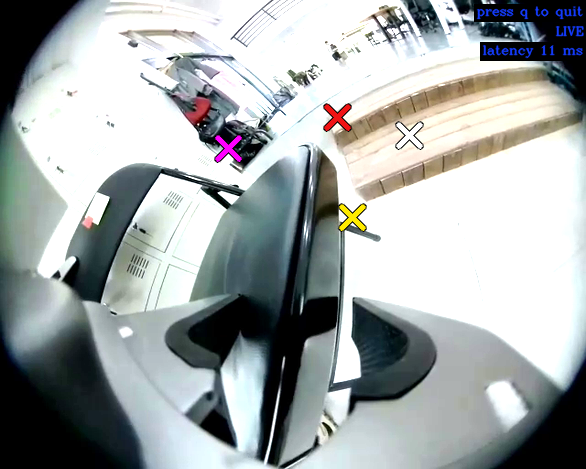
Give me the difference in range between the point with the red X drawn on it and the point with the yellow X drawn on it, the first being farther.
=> 10.0 cm.
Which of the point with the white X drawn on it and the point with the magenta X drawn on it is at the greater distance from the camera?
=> The point with the magenta X drawn on it.
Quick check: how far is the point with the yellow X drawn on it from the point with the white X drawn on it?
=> 44.0 cm.
